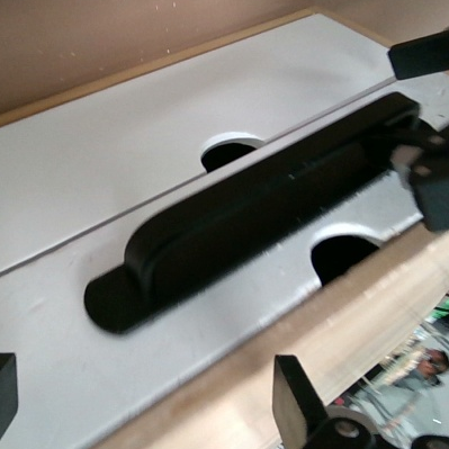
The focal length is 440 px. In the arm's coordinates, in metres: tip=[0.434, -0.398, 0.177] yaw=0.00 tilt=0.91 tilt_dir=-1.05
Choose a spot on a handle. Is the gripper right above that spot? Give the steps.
Handle: pixel (261, 206)
Spot straight below the gripper: (94, 281)
Gap right in the image ≈ 0.080 m
Gap up in the image ≈ 0.010 m
Image right, in the arm's axes = (cos(yaw), sin(yaw)) = (cos(0.00), sin(0.00)) = (1.000, 0.000)
Image up, in the arm's axes = (-sin(yaw), cos(yaw)) = (0.000, 1.000)
Move = gap right × image right + gap up × image up = 0.080 × (1.000, 0.000) + 0.010 × (0.000, 1.000) = (0.080, 0.010) m
Target = tip + move = (0.434, -0.398) + (0.080, 0.010) = (0.514, -0.388) m
Distance to move = √(0.080² + 0.010²) = 0.081 m
Lined up (within 0.02 m)? 0.081 ≥ 0.02, so no
